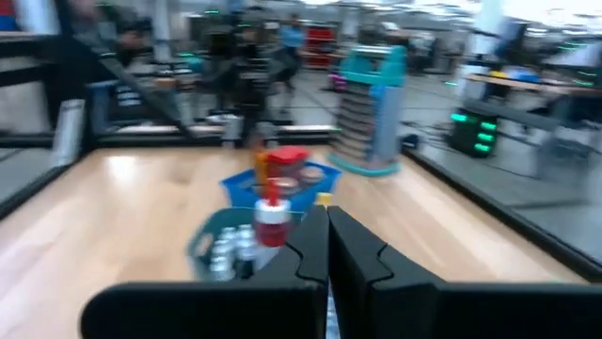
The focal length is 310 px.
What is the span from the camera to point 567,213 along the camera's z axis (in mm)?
2330

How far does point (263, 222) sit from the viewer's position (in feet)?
0.929

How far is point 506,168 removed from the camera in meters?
3.137

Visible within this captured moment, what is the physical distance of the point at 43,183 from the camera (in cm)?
51.7

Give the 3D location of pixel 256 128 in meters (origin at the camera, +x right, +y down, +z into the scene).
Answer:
(-0.106, -0.095, 0.743)

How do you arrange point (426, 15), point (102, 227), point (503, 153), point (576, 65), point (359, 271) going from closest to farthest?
point (359, 271), point (102, 227), point (576, 65), point (503, 153), point (426, 15)

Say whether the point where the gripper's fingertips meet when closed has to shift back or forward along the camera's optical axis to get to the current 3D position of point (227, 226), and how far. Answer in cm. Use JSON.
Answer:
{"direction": "forward", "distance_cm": 23.2}

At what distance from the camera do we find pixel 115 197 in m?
0.487

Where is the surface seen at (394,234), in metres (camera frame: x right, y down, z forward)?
(0.133, 0.094, 0.427)

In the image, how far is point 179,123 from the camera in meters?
0.711

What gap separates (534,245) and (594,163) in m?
3.887

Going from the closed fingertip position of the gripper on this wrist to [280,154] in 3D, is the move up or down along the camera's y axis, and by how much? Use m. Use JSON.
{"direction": "up", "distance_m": 0.038}

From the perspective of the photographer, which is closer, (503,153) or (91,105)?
(91,105)

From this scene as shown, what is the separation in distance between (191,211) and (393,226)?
0.986 ft

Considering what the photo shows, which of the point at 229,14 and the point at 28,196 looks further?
the point at 229,14

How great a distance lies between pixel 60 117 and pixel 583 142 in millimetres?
4236

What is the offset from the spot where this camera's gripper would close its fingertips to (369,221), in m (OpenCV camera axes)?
(0.093, 0.062, 0.346)

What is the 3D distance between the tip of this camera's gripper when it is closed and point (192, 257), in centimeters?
21.2

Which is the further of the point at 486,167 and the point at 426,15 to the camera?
the point at 426,15

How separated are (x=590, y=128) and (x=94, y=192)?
404.6 centimetres

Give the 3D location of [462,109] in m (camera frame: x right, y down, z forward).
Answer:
(1.840, -0.657, 3.439)

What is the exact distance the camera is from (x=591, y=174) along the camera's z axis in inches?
121.74

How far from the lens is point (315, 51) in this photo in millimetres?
5276

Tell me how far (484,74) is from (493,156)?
919 millimetres

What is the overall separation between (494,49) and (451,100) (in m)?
1.578

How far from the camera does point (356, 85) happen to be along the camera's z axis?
0.603m

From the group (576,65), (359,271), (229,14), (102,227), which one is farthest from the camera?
(576,65)
